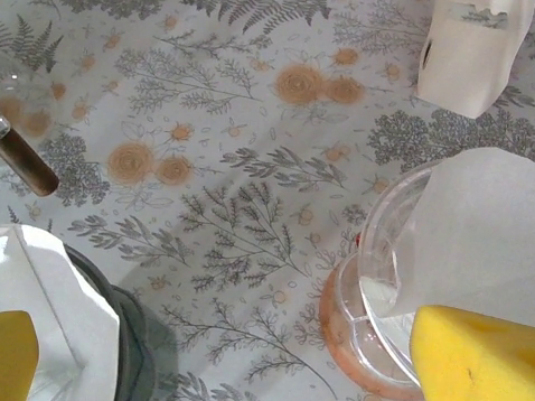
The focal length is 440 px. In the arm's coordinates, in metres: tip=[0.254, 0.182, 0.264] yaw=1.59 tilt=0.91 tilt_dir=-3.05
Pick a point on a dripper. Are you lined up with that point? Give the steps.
Dripper: pixel (120, 343)
Where the gripper would land, going straight down: (256, 368)
Offset right in the image ~ -0.046 m
Offset up in the image ~ 0.005 m
Image right, in the arm's axes = (cos(yaw), sin(yaw)) = (cos(1.59), sin(1.59)) = (-0.019, 1.000)
Image up, in the arm's axes = (-sin(yaw), cos(yaw)) = (-1.000, -0.019)
Move = offset right * image right + offset up * image up = -0.046 * (-0.019, 1.000) + 0.005 * (-1.000, -0.019) = (-0.004, -0.046) m
Target = tip + move = (0.254, 0.182) + (-0.004, -0.046) = (0.250, 0.136) m
Length of the move = sqrt((-0.004)**2 + (-0.046)**2) = 0.046 m
Lined up (within 0.02 m)? 0.046 >= 0.02, so no
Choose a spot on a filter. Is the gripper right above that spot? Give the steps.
Filter: pixel (2, 298)
Where the gripper would land, going straight down: (256, 368)
Offset right in the image ~ -0.109 m
Offset up in the image ~ 0.026 m
Image right, in the arm's axes = (cos(yaw), sin(yaw)) = (cos(1.59), sin(1.59)) = (-0.019, 1.000)
Image up, in the arm's axes = (-sin(yaw), cos(yaw)) = (-1.000, -0.019)
Move = offset right * image right + offset up * image up = -0.109 * (-0.019, 1.000) + 0.026 * (-1.000, -0.019) = (-0.024, -0.109) m
Target = tip + move = (0.254, 0.182) + (-0.024, -0.109) = (0.230, 0.073) m
Length of the move = sqrt((-0.024)**2 + (-0.109)**2) = 0.112 m
Lined up (within 0.02 m)? 0.112 >= 0.02, so no
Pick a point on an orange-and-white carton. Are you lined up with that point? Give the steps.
Orange-and-white carton: pixel (489, 7)
Where the gripper would land, going straight down: (256, 368)
Offset right in the image ~ 0.184 m
Offset up in the image ~ 0.228 m
Image right, in the arm's axes = (cos(yaw), sin(yaw)) = (cos(1.59), sin(1.59)) = (-0.019, 1.000)
Image up, in the arm's axes = (-sin(yaw), cos(yaw)) = (-1.000, -0.019)
Move = offset right * image right + offset up * image up = 0.184 * (-0.019, 1.000) + 0.228 * (-1.000, -0.019) = (-0.231, 0.180) m
Target = tip + move = (0.254, 0.182) + (-0.231, 0.180) = (0.023, 0.362) m
Length of the move = sqrt((-0.231)**2 + 0.180**2) = 0.293 m
Lined up (within 0.02 m)? 0.293 >= 0.02, so no
